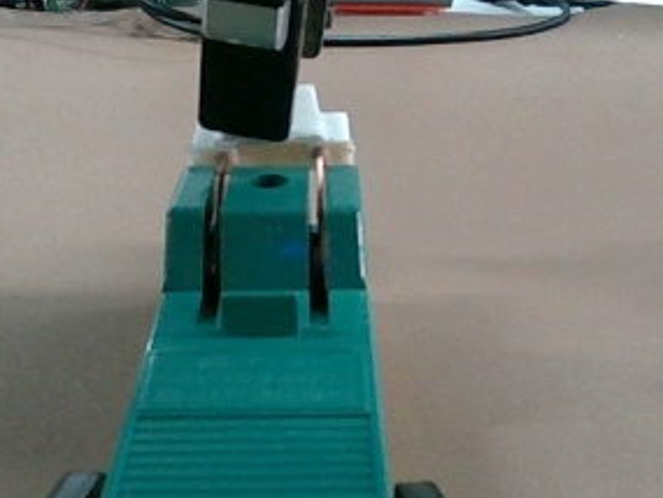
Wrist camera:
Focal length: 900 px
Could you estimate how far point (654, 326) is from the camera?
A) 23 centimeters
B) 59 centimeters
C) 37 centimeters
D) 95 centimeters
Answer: A
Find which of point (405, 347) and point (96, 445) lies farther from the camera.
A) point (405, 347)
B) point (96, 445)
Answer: A
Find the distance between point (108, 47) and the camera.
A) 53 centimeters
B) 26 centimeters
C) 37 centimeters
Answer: A
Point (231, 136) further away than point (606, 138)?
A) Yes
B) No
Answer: B
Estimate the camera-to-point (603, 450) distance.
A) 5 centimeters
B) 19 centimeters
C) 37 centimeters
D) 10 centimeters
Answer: B
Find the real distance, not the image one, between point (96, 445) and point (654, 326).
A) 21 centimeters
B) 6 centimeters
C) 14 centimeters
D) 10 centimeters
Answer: C
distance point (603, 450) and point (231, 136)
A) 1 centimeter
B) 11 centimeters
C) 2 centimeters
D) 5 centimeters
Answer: B
